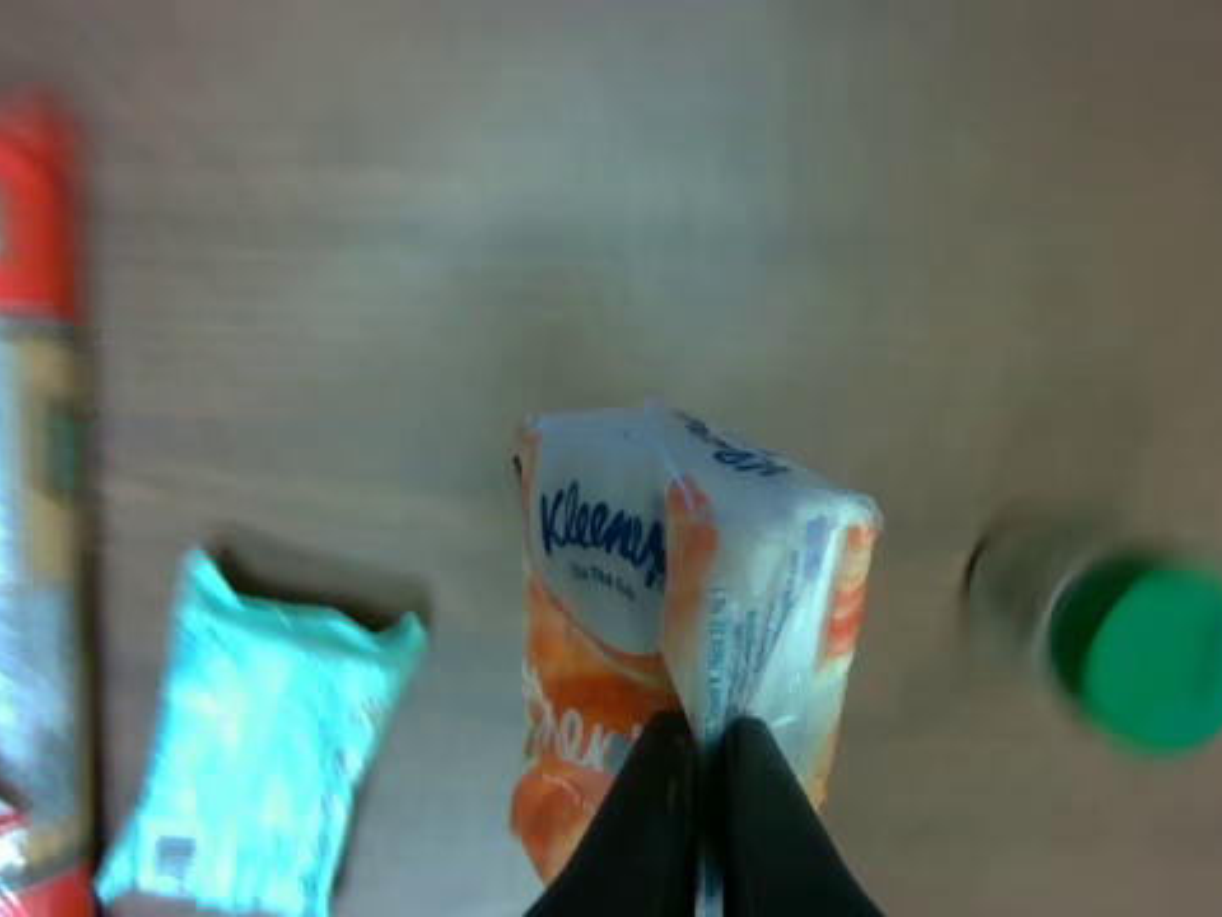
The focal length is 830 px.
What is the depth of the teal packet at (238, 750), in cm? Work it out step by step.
True span: about 6.6 cm
Edges: (159, 728), (358, 783)
Span in pixels = sqrt((358 - 159)^2 + (783 - 728)^2) = 206 px
Depth = focal length * true span / span in pixels = 830 * 6.6 / 206 = 26.6 cm
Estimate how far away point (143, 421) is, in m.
0.28
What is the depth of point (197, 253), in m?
0.27
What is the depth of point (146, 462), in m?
0.28
